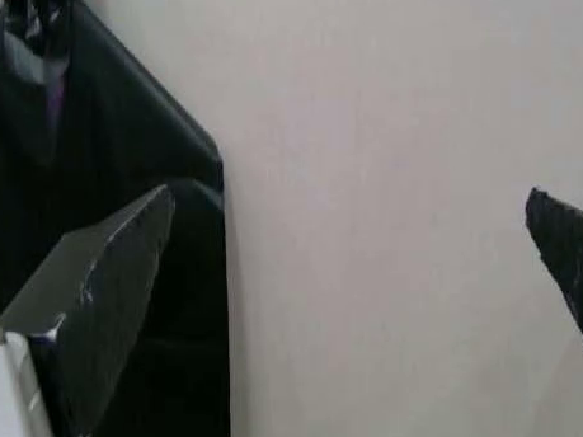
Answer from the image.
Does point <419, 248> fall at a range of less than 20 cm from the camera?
Nope
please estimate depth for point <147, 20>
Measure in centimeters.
35.7 cm
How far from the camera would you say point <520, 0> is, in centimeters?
32.9 cm
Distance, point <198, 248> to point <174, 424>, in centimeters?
13.4 cm
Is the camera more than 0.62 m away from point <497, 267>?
Nope
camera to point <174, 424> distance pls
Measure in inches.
15.9 in
